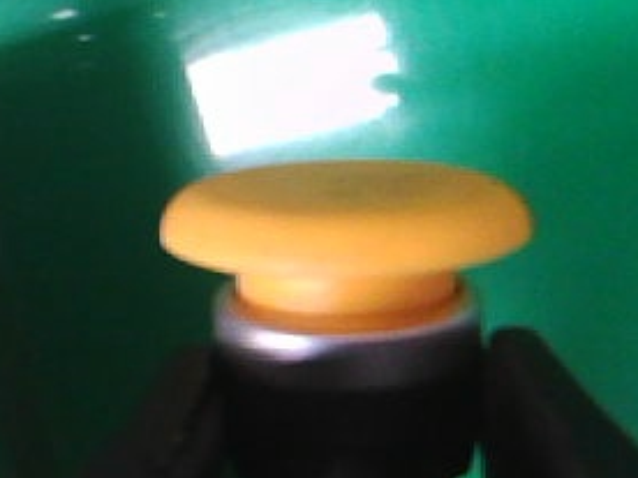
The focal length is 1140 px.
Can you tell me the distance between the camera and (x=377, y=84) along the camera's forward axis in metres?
0.201

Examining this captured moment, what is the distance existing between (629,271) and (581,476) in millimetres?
124

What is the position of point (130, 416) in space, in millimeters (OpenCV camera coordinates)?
(-16, 15, 99)

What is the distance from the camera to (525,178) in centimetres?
20.1

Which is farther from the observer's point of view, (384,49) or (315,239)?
(384,49)

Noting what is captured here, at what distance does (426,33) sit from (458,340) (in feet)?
0.338

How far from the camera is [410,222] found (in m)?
0.104

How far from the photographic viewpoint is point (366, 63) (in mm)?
200

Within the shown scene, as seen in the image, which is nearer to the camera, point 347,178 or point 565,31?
point 347,178

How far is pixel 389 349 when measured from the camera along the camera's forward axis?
103 mm

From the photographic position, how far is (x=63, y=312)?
215mm

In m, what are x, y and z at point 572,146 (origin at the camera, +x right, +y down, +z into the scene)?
(0.045, -0.016, 0.199)

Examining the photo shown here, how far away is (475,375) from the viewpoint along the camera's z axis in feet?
0.352

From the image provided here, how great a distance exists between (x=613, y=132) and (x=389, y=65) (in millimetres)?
41

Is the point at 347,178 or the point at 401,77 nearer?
the point at 347,178

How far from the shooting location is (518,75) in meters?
0.198

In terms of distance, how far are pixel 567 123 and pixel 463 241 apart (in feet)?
0.327

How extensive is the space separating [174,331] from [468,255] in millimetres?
114

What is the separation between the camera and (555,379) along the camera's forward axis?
0.101 metres

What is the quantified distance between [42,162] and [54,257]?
0.018 meters

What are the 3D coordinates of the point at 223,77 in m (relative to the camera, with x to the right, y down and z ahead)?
(-0.017, -0.029, 0.204)
